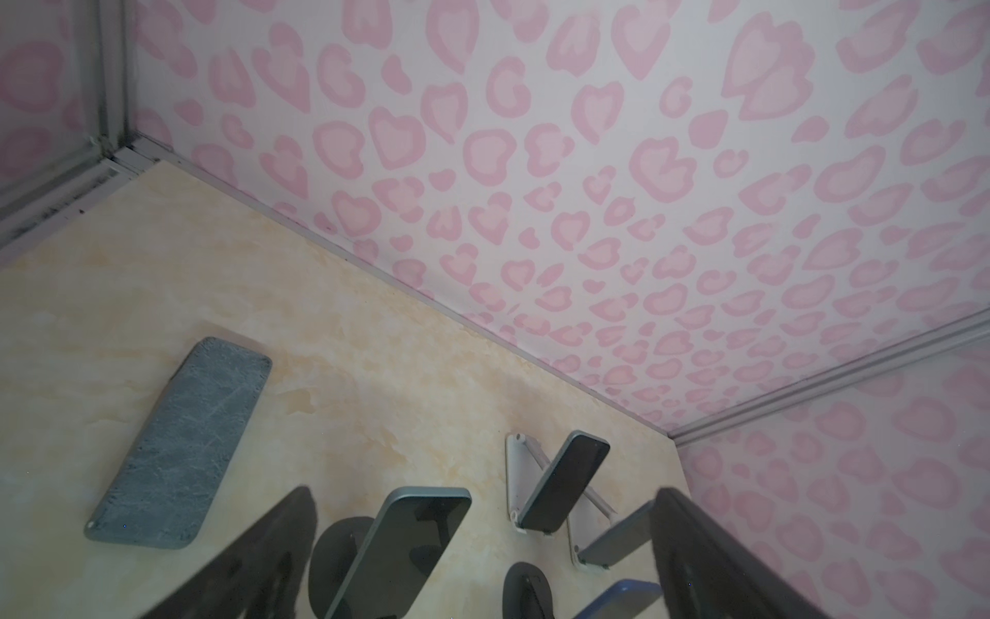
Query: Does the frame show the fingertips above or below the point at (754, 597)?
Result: above
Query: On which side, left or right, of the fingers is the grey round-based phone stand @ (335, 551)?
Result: left
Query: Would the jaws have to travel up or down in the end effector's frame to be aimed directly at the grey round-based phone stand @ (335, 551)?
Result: down
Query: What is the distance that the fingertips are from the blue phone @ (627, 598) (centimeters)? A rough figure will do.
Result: 35
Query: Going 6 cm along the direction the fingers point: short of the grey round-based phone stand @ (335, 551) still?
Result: yes
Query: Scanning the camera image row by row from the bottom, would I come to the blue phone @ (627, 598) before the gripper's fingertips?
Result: yes
